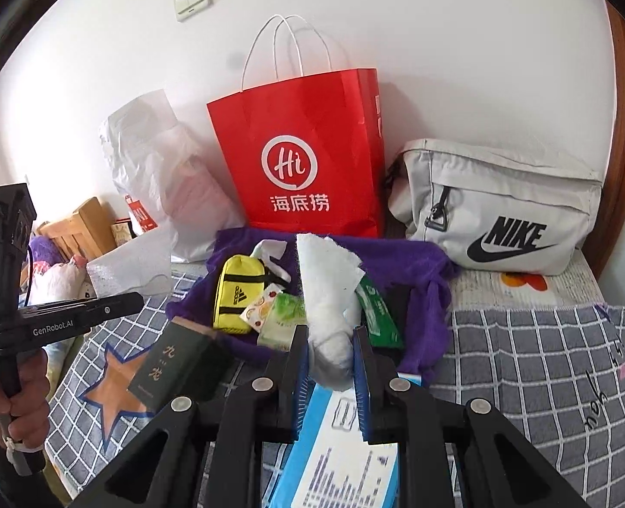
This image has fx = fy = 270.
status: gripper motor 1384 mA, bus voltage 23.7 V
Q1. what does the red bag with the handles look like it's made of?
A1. Paper, by the look of it

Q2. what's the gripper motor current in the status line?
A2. 1384 mA

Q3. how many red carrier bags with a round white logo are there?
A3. There's one.

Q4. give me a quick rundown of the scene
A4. A black gripper is holding a bunched white item over a bed with a grey checked cover. Bags stand along the wall at the back, with a purple cloth and assorted small packets in front of them. A hand is on a black handheld device at the left edge.

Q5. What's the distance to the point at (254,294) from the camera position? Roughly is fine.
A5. About 35 cm from the camera.

